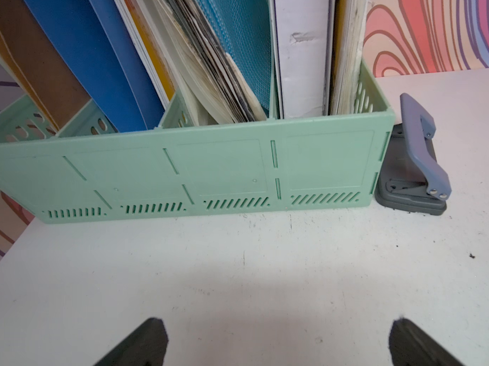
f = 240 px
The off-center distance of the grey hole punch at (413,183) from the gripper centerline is 12.3 cm to the right.
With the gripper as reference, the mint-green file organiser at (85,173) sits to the left.
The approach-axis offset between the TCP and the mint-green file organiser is 11.6 cm.
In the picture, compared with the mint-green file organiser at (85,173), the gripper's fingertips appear lower.
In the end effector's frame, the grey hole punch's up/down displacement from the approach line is 0.3 cm up.
